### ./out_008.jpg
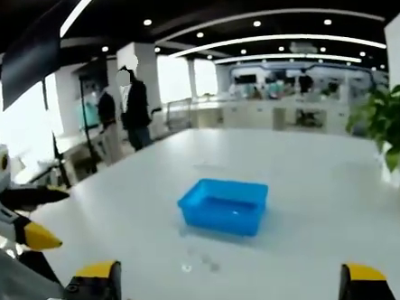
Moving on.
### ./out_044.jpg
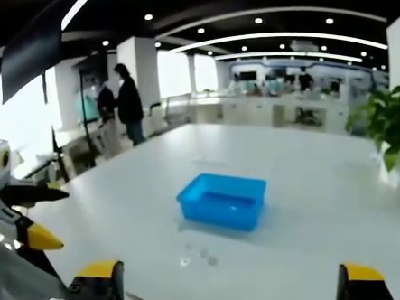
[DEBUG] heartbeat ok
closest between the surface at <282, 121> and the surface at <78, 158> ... the surface at <78, 158>
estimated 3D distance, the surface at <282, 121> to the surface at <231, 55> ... 2.63 m
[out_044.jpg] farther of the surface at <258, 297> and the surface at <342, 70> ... the surface at <342, 70>
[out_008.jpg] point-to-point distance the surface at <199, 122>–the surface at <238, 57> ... 2.67 m
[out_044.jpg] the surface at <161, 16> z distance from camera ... 2.78 m
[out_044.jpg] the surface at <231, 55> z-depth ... 4.39 m
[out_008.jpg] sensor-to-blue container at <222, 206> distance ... 0.44 m
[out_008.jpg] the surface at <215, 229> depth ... 0.37 m
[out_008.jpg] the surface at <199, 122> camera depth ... 3.07 m
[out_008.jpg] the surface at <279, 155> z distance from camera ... 0.70 m
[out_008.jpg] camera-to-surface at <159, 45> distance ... 4.03 m
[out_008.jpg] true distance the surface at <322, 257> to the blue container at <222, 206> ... 0.26 m
